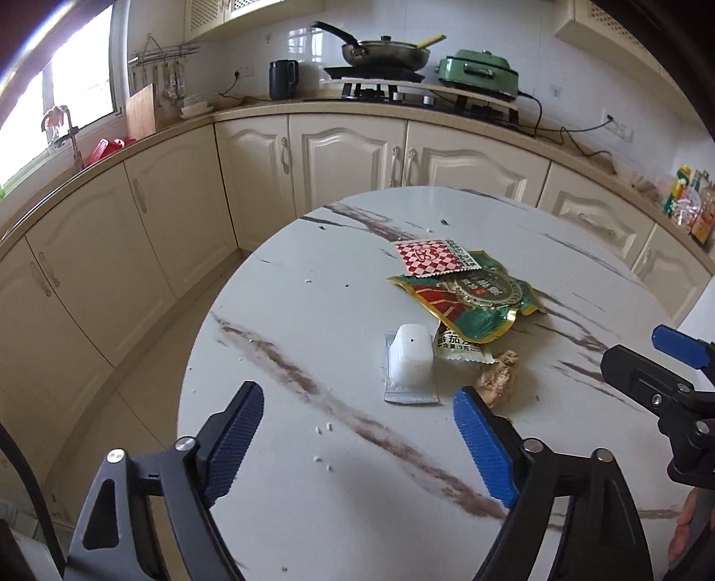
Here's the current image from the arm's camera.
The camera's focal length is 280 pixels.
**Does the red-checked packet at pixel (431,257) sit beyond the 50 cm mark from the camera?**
no

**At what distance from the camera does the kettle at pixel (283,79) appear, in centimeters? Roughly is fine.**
96 cm

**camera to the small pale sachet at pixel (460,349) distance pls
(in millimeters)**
145 mm

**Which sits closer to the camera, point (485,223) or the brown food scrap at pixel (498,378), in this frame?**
the brown food scrap at pixel (498,378)

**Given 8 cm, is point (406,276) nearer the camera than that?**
no

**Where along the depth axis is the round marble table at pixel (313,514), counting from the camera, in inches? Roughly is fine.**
3 in

